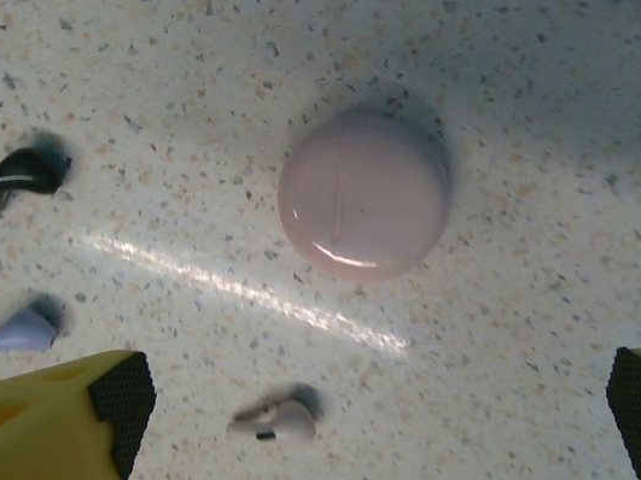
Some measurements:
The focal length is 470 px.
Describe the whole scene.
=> A rounded, glossy pale pink case sits on a light speckled surface, with a pale earbud below it. A dark object and a lavender one are partly in view at the left edge. Parts of a gripper, yellow with black textured pads, show at the lower corners, and a bright streak of light reflects off the surface.
Ignore everything else; how wide is the closed pink case at x=365, y=197, in cm? Round it. Write numbers in words.
=> five centimetres
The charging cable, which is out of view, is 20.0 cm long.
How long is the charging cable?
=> The charging cable is 20.0 cm long.
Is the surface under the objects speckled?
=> Yes, it is speckled.
